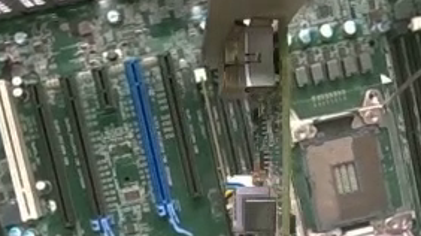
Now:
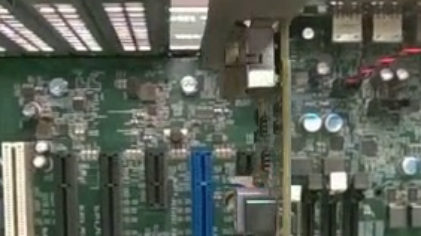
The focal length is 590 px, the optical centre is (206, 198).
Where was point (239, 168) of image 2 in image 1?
[162, 68]
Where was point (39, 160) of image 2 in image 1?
[17, 91]
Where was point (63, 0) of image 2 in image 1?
out of view
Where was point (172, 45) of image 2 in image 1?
out of view
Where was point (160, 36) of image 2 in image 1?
out of view
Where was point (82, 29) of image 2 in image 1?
out of view
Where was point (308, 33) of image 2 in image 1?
out of view
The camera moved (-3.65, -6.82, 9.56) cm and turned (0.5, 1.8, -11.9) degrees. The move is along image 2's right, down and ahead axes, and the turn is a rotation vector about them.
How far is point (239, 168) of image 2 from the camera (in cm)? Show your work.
Same point in image 1: (162, 68)
Lens distortion: small
With the camera's turn undone = (162, 68) rotated by (-0.5, -1.8, 11.9) degrees = (171, 65)
Disparity in y = 65 - 168 = -103 px
Pixels from centre = 65 - 198 = -133 px
Depth = (focal length * move down - pixels from centre * move ahead) / disparity = (590 * (-6.82) - (-133) * 9.56) / (-103) = (-4023.8 - (-1271.48)) / (-103) = -2752.32 / (-103) = 26.7 cm
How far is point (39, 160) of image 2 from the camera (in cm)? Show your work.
Same point in image 1: (17, 91)
Lens distortion: small
With the camera's turn undone = (17, 91) rotated by (-0.5, -1.8, 11.9) degrees = (23, 56)
Disparity in y = 56 - 160 = -104 px
Pixels from centre = 56 - 198 = -142 px
Depth = (focal length * move down - pixels from centre * move ahead) / disparity = (590 * (-6.82) - (-142) * 9.56) / (-104) = (-4023.8 - (-1357.52)) / (-104) = -2666.28 / (-104) = 25.6 cm
